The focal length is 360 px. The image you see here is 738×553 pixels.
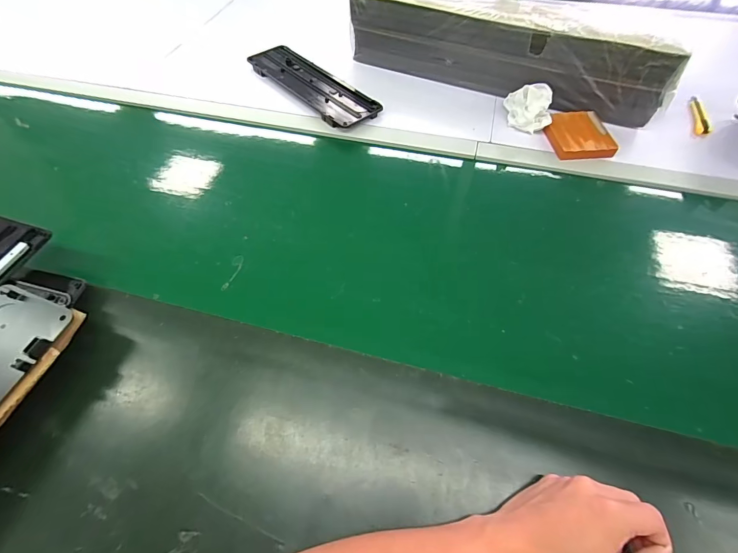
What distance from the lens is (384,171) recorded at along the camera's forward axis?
0.635 metres

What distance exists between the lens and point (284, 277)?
0.502 metres

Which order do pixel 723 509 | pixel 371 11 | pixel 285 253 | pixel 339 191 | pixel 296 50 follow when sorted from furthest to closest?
pixel 296 50
pixel 371 11
pixel 339 191
pixel 285 253
pixel 723 509

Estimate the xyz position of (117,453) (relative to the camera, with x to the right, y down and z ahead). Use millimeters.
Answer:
(-266, 187, 387)

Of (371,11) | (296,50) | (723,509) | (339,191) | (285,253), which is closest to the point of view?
(723,509)

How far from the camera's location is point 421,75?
769mm

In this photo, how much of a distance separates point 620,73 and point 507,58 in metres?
0.194

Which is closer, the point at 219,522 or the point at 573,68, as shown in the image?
the point at 219,522

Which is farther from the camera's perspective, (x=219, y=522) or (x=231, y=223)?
(x=231, y=223)

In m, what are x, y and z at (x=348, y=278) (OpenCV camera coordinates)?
(-0.030, 0.002, 0.507)

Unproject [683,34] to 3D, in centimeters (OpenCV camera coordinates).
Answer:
(73.4, -56.6, 80.2)

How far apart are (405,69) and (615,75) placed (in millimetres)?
402

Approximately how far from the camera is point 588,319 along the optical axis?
469mm

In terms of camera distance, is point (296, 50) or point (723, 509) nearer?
point (723, 509)

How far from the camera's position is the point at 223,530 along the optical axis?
348 mm

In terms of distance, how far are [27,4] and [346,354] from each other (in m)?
2.048

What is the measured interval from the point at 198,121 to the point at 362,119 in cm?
34.5

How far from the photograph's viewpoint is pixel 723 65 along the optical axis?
0.705 metres

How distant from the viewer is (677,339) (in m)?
0.440

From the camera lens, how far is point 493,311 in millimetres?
466

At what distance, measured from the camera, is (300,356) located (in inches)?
16.97

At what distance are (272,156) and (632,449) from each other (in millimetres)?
660

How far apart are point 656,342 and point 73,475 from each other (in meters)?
0.678
